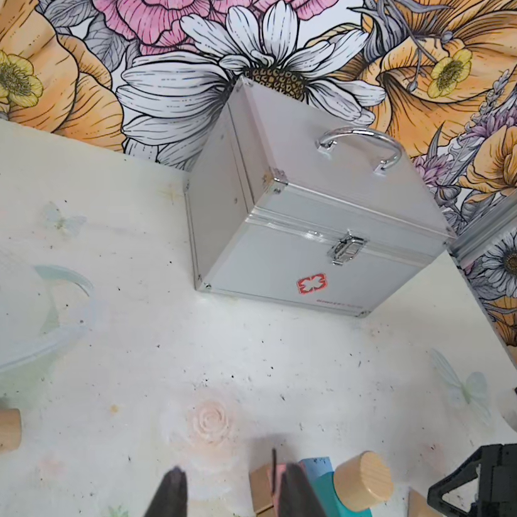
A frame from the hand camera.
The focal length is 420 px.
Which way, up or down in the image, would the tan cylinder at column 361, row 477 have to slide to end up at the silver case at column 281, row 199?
up
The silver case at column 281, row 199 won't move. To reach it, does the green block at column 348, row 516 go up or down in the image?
up
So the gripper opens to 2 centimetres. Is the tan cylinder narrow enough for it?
No
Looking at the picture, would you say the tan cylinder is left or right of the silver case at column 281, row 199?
right
